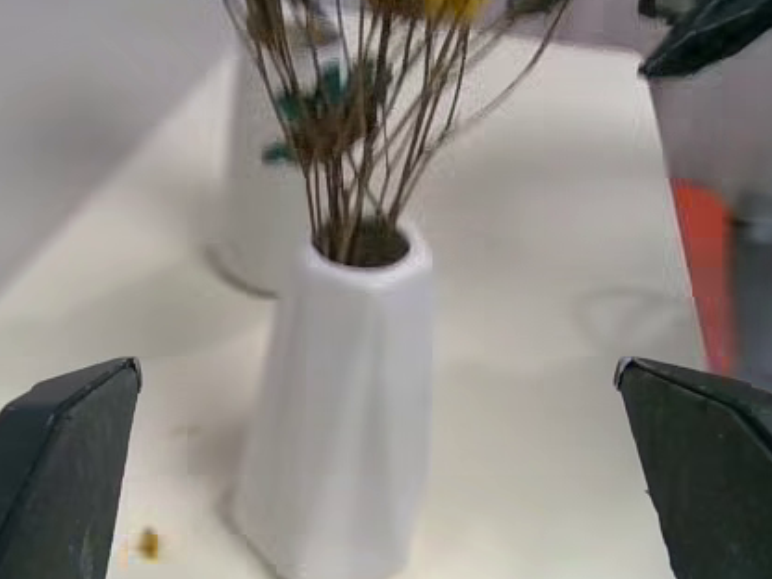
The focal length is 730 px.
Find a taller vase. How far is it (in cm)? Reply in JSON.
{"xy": [325, 503], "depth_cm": 24.9}
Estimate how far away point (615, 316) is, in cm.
42.1
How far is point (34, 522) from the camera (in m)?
0.067
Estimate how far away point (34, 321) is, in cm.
39.3
